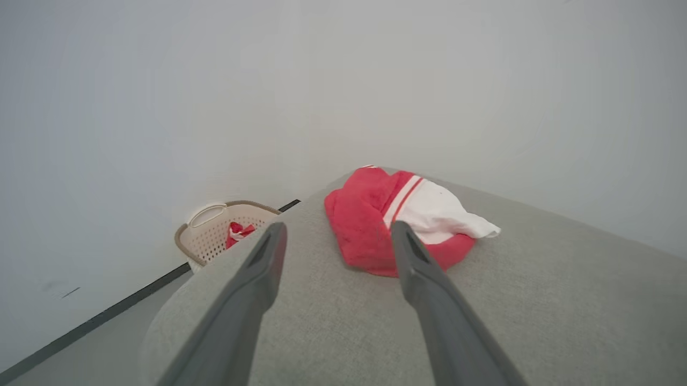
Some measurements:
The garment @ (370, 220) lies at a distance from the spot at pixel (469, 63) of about 45 centimeters.
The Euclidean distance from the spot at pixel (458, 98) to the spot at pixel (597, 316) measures 44 centimeters.
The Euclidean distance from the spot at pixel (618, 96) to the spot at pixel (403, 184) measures 44 centimeters.
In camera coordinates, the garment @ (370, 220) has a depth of 25 centimeters.
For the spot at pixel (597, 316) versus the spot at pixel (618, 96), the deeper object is the spot at pixel (618, 96).
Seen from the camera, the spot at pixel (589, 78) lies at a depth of 44 centimeters.
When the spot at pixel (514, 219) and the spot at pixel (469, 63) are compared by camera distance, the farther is the spot at pixel (469, 63).
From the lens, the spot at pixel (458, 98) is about 55 centimeters away.
